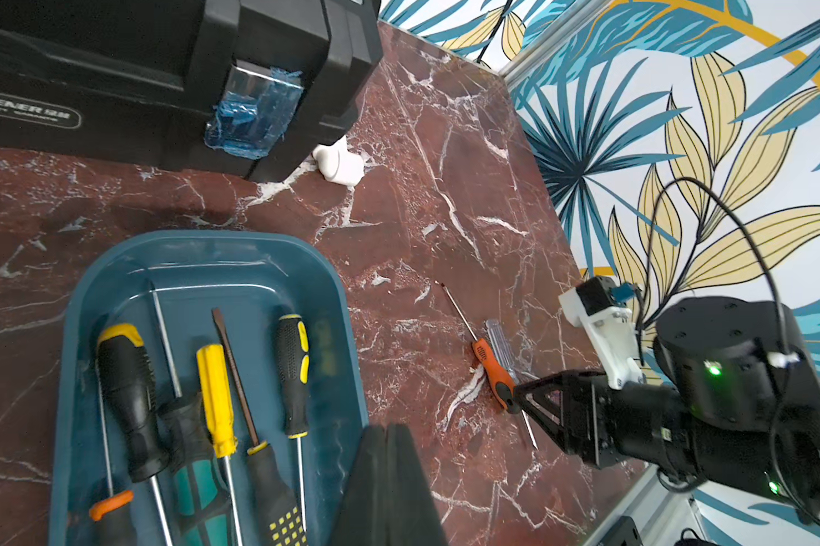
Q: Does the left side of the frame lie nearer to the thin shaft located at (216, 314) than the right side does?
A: yes
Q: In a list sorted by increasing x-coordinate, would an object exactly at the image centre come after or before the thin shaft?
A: after
